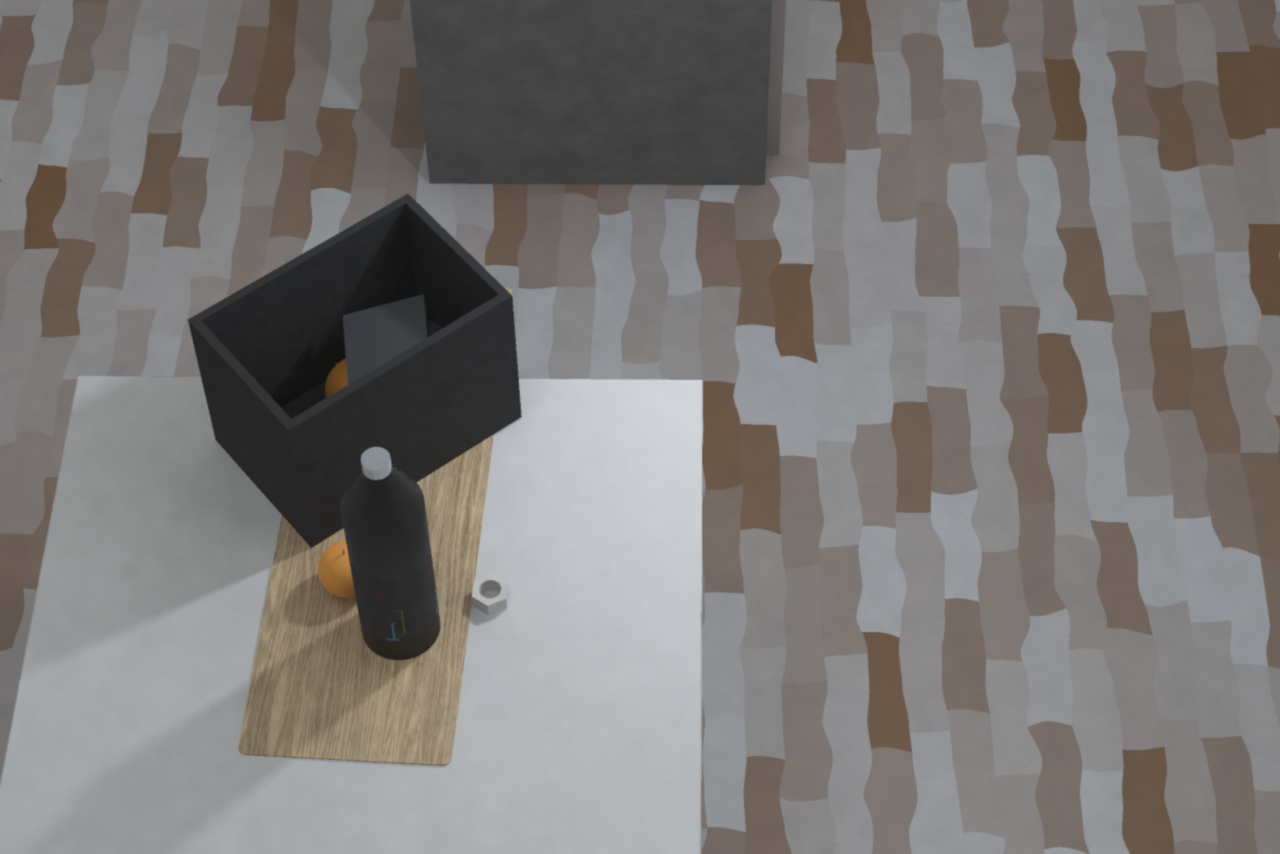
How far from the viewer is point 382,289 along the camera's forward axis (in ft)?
10.07

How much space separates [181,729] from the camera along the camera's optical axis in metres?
2.83

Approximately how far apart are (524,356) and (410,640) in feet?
4.19

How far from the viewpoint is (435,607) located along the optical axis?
2.85 metres

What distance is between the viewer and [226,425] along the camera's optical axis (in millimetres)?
2991

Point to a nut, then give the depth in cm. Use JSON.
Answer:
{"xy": [488, 585], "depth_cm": 292.6}

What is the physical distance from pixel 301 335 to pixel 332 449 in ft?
0.69

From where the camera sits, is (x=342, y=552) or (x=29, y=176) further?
(x=29, y=176)

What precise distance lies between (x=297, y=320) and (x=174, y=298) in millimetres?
1208

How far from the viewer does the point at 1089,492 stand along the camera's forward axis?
3904mm

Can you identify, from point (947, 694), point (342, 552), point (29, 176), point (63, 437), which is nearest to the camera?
point (342, 552)

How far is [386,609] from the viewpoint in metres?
2.79

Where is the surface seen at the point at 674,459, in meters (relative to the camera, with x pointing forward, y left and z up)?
(3.043, -0.040, -0.038)

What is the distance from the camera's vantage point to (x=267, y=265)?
419.8 cm

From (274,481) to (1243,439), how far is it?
167.2cm

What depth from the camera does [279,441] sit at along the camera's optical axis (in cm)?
284.6

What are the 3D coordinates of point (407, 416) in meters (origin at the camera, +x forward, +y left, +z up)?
(2.925, 0.261, 0.012)

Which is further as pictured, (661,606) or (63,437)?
(63,437)
